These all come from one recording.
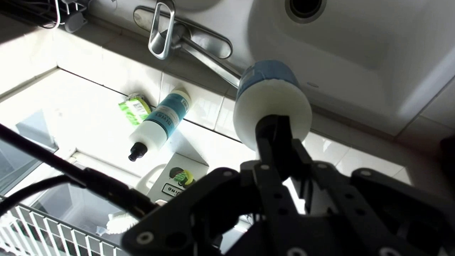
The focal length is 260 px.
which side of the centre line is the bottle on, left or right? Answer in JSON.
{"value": "left"}
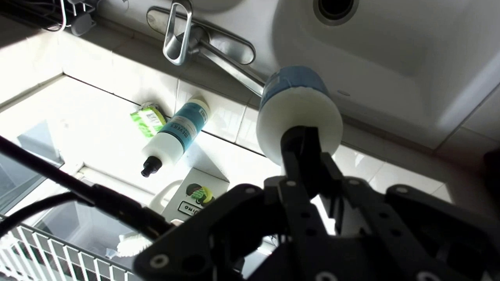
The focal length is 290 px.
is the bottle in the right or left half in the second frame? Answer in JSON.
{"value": "left"}
